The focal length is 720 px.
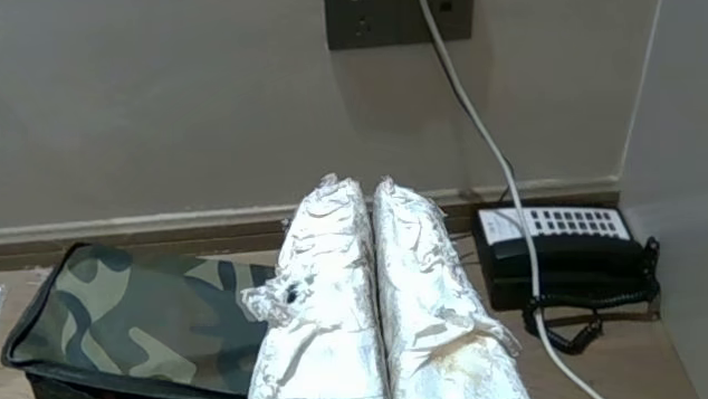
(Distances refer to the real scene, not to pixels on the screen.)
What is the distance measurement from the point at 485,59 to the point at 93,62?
19.25 inches

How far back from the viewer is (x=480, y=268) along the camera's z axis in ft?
3.377

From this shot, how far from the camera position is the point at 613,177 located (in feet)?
3.500

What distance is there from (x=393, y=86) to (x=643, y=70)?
319mm

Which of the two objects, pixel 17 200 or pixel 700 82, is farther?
pixel 17 200

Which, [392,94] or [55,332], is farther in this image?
[392,94]

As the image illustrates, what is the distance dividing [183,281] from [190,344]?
85mm

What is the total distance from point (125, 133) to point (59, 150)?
0.099 meters

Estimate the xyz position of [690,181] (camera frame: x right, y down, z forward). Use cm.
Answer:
(38.3, -1.9, 85.3)

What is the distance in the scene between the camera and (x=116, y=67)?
898 millimetres

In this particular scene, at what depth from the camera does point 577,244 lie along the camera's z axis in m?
0.957

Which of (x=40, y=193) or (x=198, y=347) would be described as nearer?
(x=198, y=347)

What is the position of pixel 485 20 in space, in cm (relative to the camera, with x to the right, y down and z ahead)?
(15.6, -21.3, 89.8)

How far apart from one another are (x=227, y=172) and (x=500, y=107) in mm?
382

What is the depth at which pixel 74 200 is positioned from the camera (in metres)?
1.028

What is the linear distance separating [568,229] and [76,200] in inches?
27.56

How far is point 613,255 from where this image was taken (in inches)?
37.46

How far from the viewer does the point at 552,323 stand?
949 mm

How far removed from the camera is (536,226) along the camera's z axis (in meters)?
1.020

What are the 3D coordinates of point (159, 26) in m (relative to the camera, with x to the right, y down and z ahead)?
(-0.235, -0.206, 0.868)

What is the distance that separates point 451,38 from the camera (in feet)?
2.966
